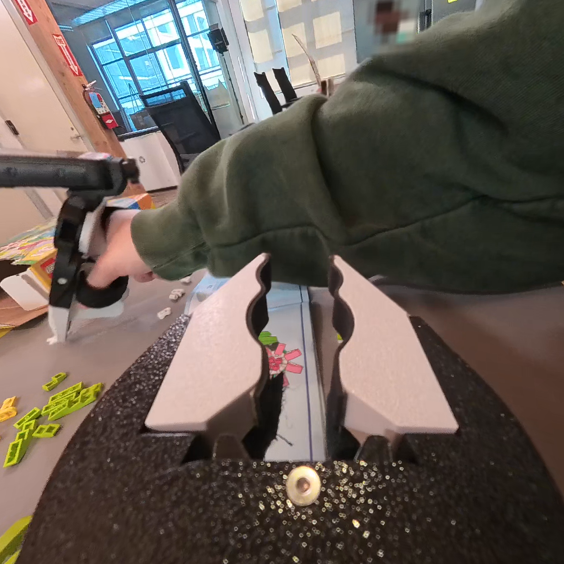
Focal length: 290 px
How much depth separates point (382,430) from point (296,138)? [centimeters] Return JSON.

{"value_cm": 12}

Looking at this photo, what's the depth of point (211,333)? [centimeters] Return JSON.

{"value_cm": 9}

Give me the range from the camera to point (506,388). [centimeters] Return JSON.

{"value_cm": 16}

What's the spatial distance between point (86,35) and point (382,430)? [centimeters] Return JSON.

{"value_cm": 654}

How much distance separates the camera from point (21,82)? [centimeters] Return JSON.

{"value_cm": 371}

Using depth, how far is point (21,82) from point (506,388)? [centimeters] Return JSON.

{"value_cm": 540}

Is point (495,278) out past 10 cm from the camera? Return JSON.

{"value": true}

